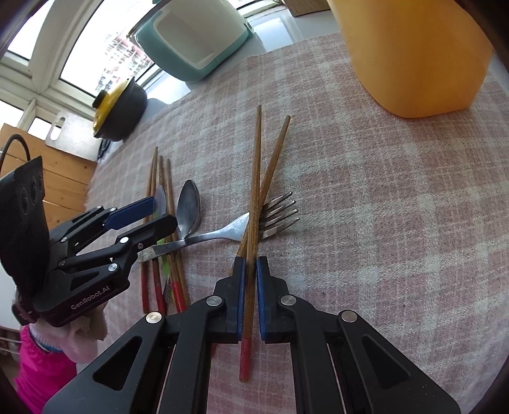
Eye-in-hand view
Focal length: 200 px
* **the fork near (269, 217) distance from lens (centimetres):** 13.8
* **the metal spoon near (190, 203) depth estimate (centimetres):** 17.6
* **the metal spoon near (190, 203) actual length (centimetres):** 5.2
